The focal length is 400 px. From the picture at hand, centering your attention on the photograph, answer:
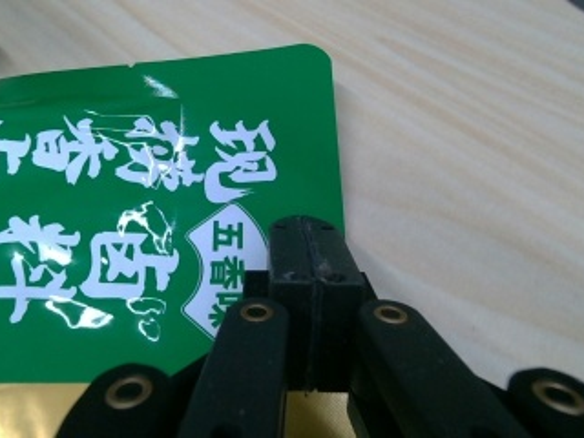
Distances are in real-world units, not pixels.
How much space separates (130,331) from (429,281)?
0.084m

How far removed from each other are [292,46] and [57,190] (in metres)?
0.091

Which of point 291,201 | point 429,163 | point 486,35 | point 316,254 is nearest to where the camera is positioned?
point 316,254

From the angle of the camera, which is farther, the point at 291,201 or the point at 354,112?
the point at 354,112

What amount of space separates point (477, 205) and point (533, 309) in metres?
0.034

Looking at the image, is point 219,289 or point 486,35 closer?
point 219,289

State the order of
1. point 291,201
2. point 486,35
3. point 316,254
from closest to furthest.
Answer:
point 316,254, point 291,201, point 486,35

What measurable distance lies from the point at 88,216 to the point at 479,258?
11.5 cm

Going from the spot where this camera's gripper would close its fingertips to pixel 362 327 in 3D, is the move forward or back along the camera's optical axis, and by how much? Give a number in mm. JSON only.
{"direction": "back", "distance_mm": 44}

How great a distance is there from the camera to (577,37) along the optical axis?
16.8 cm

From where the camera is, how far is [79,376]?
9.7 cm

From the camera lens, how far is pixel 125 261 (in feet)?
0.358

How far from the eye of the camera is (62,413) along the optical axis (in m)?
0.094

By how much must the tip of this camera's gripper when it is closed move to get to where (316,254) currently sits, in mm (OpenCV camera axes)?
(5, 1, -31)

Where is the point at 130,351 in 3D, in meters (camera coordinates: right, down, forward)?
(-0.043, 0.035, 0.101)

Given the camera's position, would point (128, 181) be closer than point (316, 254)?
No

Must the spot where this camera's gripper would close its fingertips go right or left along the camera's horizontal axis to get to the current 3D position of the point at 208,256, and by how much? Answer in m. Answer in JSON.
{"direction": "left", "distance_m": 0.024}

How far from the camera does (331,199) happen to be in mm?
110

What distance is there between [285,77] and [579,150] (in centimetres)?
10.3

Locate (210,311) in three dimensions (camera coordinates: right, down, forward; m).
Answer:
(-0.023, 0.025, 0.108)

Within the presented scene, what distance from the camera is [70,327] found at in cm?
10.1

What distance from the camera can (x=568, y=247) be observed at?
125 mm

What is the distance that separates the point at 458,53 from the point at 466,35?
1.2 cm

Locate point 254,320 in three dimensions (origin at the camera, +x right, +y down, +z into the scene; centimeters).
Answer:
(-0.7, 1.7, 6.8)

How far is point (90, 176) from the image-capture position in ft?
0.382

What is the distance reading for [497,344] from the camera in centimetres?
11.0

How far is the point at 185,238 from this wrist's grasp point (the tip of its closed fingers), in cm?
3.1
